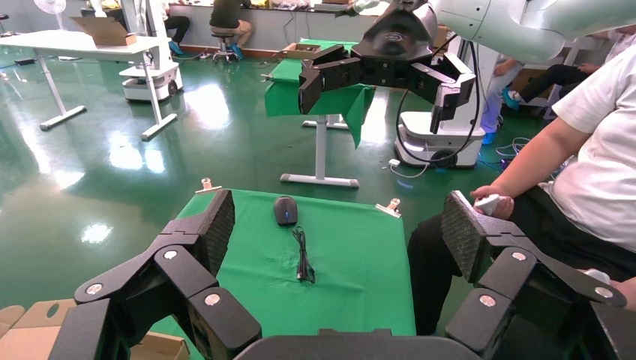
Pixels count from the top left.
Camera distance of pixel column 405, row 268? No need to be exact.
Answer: 73 centimetres
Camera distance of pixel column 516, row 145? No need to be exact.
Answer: 254 centimetres
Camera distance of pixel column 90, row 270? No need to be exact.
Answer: 149 centimetres
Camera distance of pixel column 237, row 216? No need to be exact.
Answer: 84 centimetres
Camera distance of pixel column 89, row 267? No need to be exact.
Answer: 151 centimetres
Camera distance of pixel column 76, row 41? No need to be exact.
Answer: 238 centimetres
